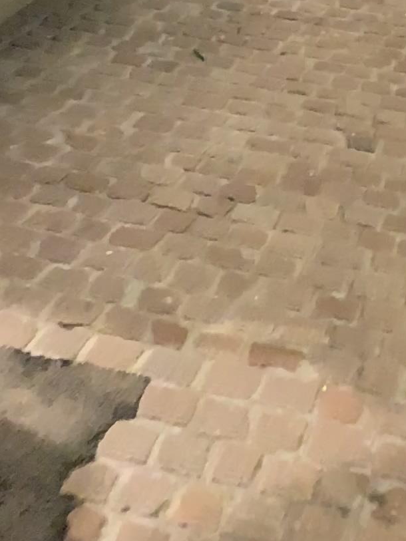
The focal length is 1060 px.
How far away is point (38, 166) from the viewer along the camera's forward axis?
2.69 metres

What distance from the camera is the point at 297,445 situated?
1.84 metres

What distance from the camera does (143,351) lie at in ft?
6.71

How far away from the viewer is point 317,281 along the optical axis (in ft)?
7.56

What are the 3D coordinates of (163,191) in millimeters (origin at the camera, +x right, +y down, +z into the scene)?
(-98, -196, 2616)

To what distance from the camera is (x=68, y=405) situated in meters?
1.89

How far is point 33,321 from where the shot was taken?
2108 millimetres

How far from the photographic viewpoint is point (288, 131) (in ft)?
9.76

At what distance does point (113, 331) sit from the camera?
2.10 m

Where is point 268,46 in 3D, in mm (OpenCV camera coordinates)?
(218, -747, 3522)

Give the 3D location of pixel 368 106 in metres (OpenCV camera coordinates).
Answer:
(0.50, -0.49, 3.17)

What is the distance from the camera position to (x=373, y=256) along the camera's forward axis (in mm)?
2416
